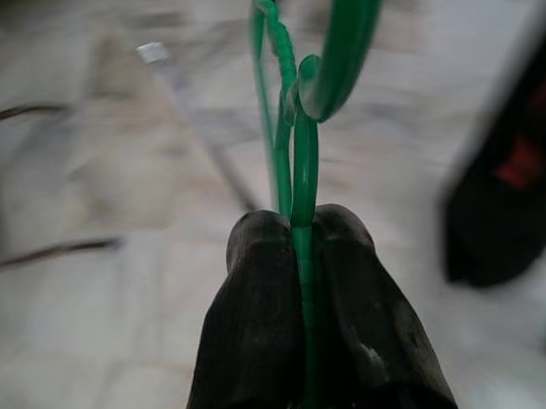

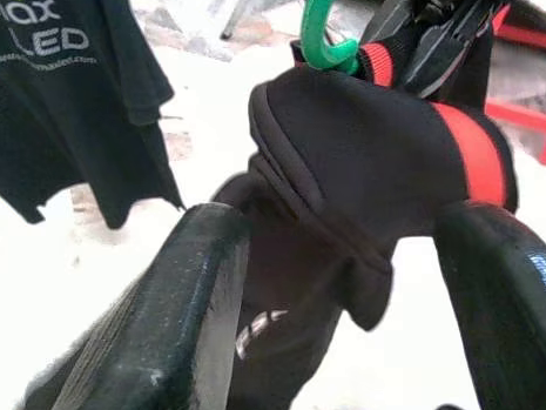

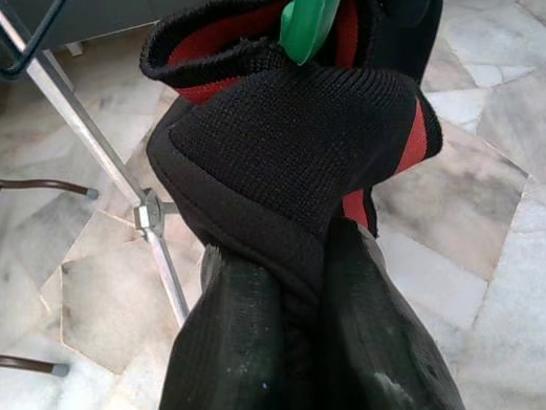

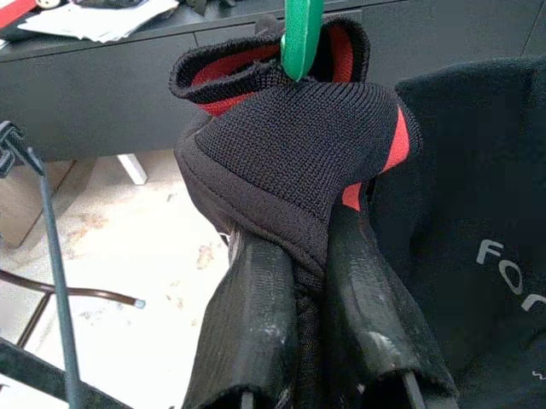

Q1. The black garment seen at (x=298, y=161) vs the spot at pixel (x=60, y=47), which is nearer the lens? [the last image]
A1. black garment seen at (x=298, y=161)

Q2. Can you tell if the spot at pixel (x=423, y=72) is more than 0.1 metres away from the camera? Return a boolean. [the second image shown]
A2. true

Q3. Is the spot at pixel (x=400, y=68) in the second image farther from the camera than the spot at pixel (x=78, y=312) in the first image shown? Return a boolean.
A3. false

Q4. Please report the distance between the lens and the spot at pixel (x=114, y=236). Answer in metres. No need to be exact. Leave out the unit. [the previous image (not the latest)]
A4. 1.01

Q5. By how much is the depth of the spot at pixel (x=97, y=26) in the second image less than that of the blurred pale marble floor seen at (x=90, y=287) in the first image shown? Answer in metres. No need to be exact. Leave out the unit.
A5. 0.23

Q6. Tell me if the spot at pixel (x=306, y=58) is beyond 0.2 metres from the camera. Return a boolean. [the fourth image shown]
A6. false

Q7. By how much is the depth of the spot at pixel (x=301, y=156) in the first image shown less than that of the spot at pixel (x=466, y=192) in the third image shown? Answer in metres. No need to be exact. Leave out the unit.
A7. 0.85

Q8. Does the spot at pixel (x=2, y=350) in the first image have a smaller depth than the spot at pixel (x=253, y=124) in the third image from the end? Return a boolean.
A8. false

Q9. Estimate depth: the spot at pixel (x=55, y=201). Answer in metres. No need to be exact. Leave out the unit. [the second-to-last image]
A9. 1.11

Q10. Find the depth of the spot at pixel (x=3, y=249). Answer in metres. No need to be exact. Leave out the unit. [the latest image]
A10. 1.13

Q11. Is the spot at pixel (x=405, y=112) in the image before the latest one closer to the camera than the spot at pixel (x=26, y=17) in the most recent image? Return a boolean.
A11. true

